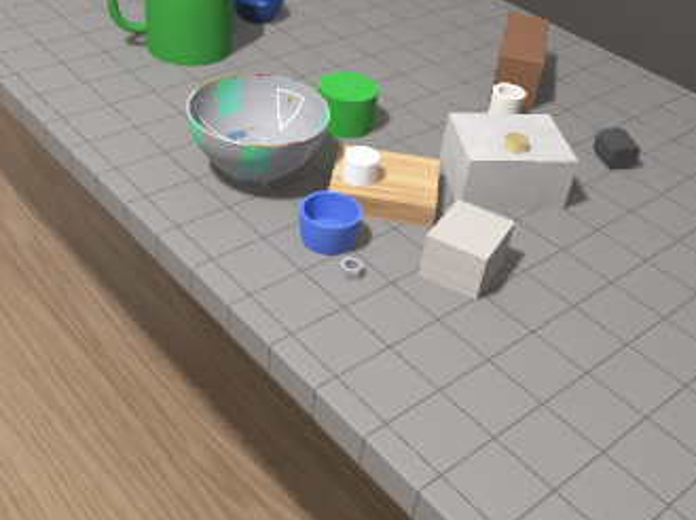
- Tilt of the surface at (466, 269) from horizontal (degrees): 90
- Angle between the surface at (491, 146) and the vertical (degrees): 89
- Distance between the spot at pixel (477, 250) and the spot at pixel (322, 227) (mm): 114
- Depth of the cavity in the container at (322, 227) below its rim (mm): 23
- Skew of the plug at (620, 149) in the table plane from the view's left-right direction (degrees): 77
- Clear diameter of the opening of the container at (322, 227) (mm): 42
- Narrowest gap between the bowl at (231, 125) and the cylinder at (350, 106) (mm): 37
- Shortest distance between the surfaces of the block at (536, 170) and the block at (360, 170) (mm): 10
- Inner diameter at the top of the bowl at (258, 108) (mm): 112
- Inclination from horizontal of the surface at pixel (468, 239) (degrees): 2
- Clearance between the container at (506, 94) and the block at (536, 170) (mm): 58
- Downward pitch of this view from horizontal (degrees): 39
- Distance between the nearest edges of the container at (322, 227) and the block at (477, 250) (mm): 54
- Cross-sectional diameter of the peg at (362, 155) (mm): 28
